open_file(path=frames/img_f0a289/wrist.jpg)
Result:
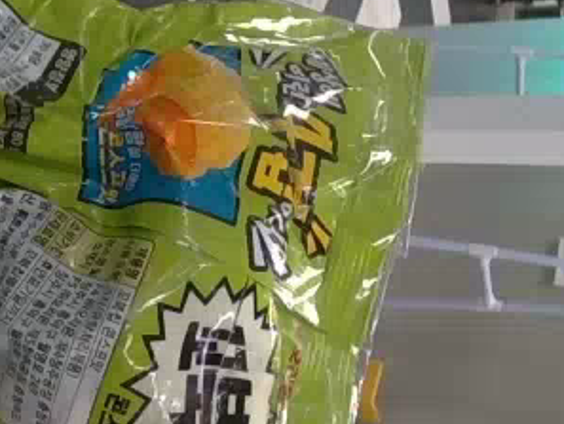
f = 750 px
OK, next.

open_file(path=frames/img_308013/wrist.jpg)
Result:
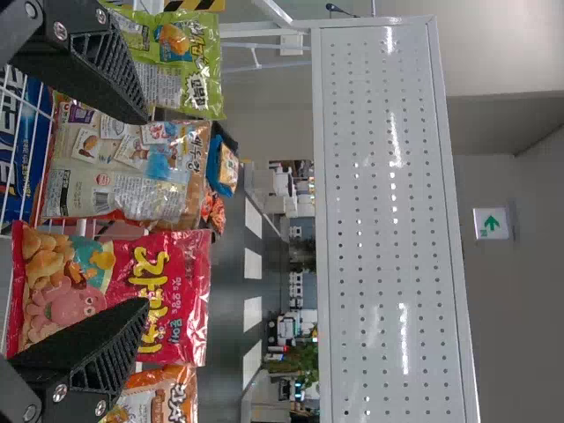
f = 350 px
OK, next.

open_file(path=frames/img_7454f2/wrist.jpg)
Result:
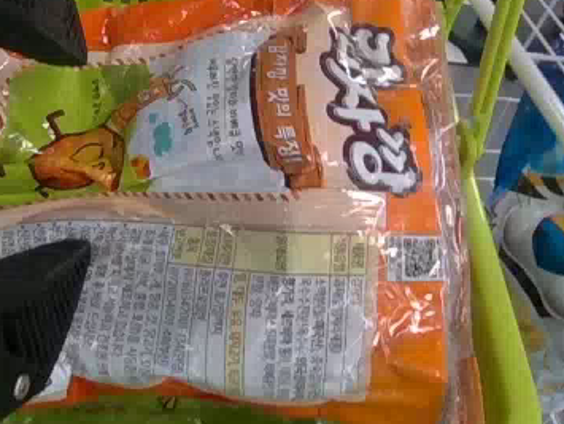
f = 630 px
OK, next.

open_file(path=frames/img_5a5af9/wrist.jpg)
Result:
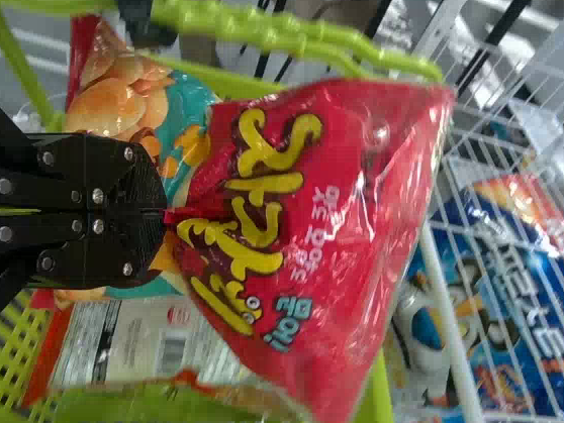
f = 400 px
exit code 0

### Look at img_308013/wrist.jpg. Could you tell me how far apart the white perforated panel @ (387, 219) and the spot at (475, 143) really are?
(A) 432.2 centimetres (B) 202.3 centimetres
B

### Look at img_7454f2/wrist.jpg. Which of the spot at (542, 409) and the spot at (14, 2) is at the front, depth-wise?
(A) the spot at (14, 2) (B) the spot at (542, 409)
A

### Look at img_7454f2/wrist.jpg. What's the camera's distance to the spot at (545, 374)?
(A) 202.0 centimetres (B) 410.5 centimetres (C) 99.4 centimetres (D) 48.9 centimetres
D

